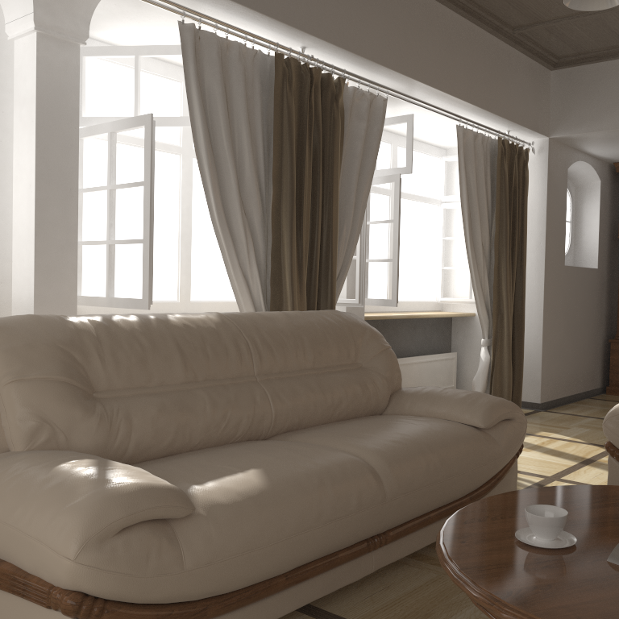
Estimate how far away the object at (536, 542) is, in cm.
177.6
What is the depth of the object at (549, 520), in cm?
178.0
